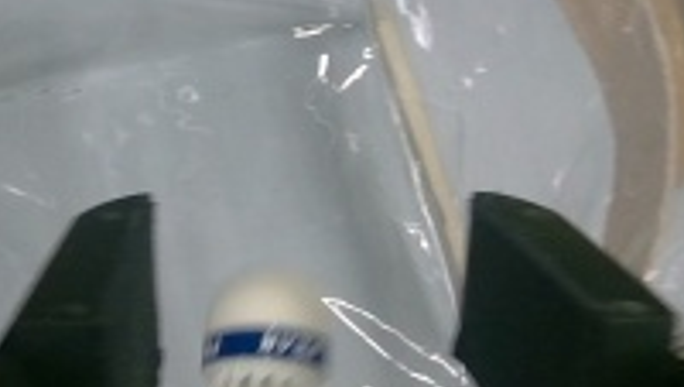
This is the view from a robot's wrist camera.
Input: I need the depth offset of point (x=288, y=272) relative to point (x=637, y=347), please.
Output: Point (x=288, y=272) sits 25.5 cm further back.
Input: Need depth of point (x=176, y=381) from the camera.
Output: 31.4 cm.
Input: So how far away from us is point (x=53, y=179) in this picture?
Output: It's roughly 34.1 cm from the lens.
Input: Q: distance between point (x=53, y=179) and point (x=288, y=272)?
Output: approx 12.0 cm
